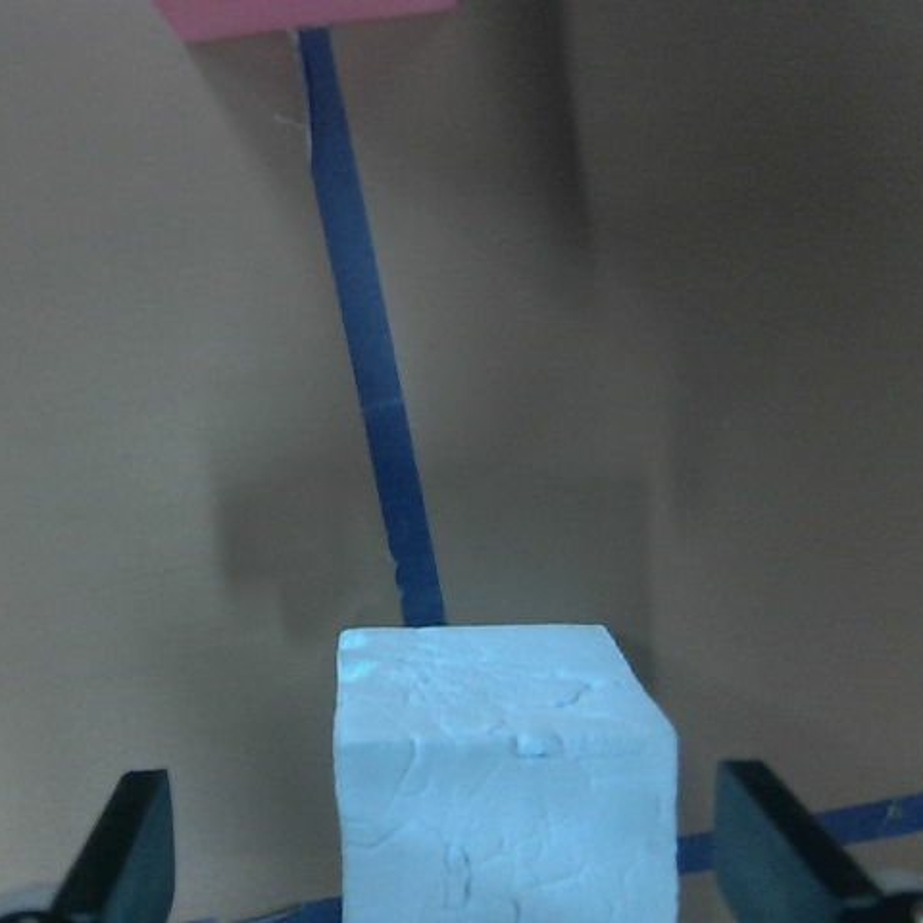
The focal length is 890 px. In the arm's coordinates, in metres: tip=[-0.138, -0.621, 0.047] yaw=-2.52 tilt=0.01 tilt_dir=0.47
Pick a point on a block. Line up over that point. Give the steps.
Block: pixel (498, 768)
Going straight down, the gripper lands at: (437, 784)
Error right in the picture ≈ 0.010 m
Error up in the picture ≈ 0.007 m
Picture right, in the arm's axes = (cos(yaw), sin(yaw)) = (cos(-2.52), sin(-2.52)) = (-0.813, -0.582)
Picture up, in the arm's axes = (-sin(yaw), cos(yaw)) = (0.582, -0.813)
Move = error right × picture right + error up × picture up = 0.010 × (-0.813, -0.582) + 0.007 × (0.582, -0.813) = (-0.004, -0.012) m
Target = tip + move = (-0.138, -0.621) + (-0.004, -0.012) = (-0.142, -0.633) m
Distance to move = √((-0.004)² + (-0.012)²) = 0.013 m
Lined up before the move (within 0.02 m)? 0.013 < 0.02, so yes
